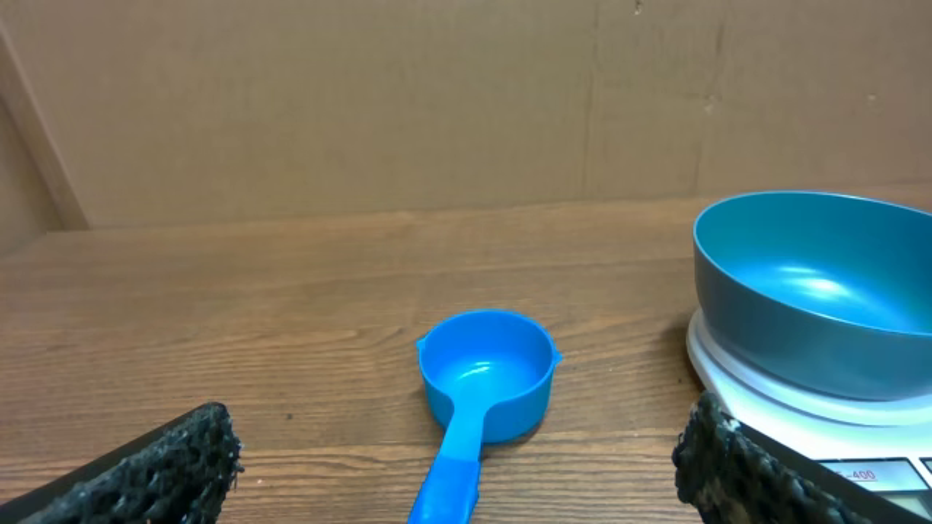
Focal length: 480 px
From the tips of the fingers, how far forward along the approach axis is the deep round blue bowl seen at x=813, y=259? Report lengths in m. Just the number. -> 0.244
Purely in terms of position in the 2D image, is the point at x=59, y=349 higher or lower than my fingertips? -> higher
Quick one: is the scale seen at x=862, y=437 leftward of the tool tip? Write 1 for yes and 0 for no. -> 0
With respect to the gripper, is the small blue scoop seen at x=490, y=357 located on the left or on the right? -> right
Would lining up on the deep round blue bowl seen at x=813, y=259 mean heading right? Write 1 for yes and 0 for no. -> 1
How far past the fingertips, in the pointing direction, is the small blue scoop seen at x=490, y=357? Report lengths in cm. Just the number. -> 20.7
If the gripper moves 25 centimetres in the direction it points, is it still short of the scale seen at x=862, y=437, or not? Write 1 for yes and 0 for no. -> 0
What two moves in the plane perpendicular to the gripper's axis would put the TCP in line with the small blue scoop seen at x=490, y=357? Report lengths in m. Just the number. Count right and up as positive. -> (0.016, -0.140)
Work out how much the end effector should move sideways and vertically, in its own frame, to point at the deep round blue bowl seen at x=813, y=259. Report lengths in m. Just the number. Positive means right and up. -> (0.257, -0.079)
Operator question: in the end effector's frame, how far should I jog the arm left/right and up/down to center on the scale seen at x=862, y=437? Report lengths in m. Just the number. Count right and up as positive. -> (0.217, -0.126)
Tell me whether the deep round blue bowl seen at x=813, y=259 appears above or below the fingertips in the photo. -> above
